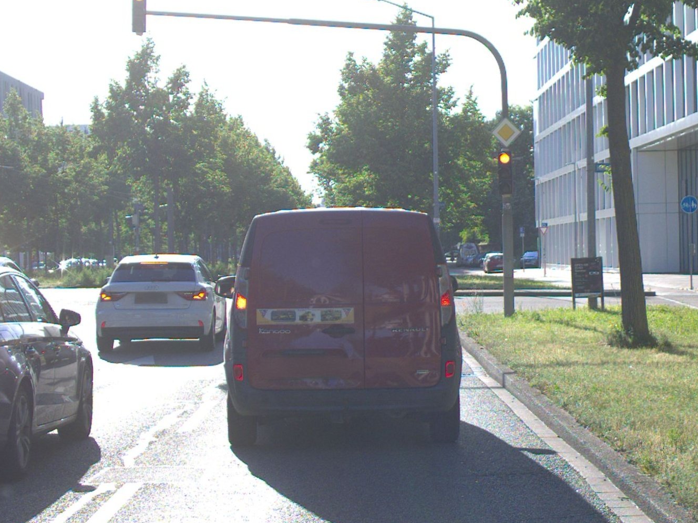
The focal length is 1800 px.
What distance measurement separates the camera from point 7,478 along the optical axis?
11.2 m

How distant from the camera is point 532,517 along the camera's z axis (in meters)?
10.1

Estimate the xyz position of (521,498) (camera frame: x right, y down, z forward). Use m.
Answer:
(1.04, 1.42, 10.84)

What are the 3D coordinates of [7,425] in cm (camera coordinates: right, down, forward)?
(-208, 99, 1099)

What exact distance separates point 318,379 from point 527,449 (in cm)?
176

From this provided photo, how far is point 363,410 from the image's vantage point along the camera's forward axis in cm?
1282

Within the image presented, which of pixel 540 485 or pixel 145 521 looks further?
pixel 540 485

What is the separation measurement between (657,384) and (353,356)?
5.37m

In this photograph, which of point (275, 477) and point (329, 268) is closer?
point (275, 477)

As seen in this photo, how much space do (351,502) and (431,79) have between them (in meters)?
68.4

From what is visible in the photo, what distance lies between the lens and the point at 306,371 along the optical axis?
42.3ft

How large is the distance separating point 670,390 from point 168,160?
63.3 m

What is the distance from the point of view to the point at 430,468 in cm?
1227

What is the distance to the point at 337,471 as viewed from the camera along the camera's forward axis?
12.2 m

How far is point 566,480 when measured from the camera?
38.3ft

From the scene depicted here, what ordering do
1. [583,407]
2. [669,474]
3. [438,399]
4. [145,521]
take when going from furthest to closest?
1. [583,407]
2. [438,399]
3. [669,474]
4. [145,521]

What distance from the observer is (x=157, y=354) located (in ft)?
86.0

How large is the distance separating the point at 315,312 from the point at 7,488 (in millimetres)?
2700

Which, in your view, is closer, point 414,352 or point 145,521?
point 145,521

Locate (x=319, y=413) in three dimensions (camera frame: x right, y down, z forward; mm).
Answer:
(-212, 1075, 12807)

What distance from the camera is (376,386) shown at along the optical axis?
12.9 m

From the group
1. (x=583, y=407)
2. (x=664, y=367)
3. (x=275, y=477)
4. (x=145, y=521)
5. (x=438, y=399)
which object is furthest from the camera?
(x=664, y=367)

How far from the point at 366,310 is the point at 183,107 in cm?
6644
